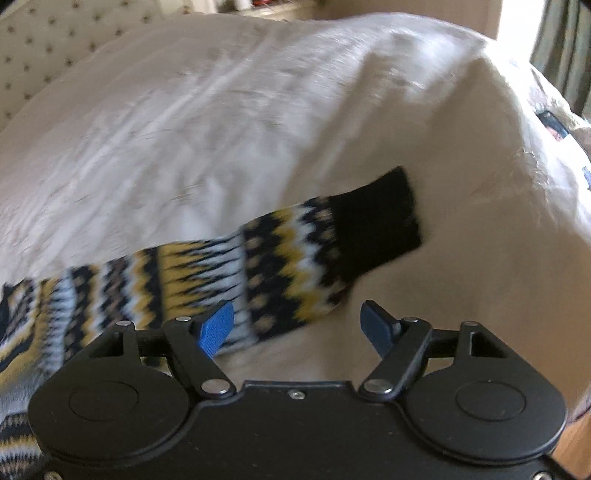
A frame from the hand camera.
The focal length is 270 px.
Prompt: What is the depth value of the spot at (x=267, y=332)?
Response: around 18.8 cm

Prompt: Find the distance between the spot at (x=135, y=101) and the camera.
Response: around 47.5 cm

Prompt: need distance the spot at (x=448, y=110) to the spot at (x=465, y=135)
Response: around 2.9 cm

Prompt: How far into the scene is the spot at (x=137, y=263), counting from the camera?
Response: around 22.8 cm

Prompt: Which object, the spot at (x=260, y=448) or the spot at (x=361, y=222), has more distance to the camera?
Response: the spot at (x=361, y=222)

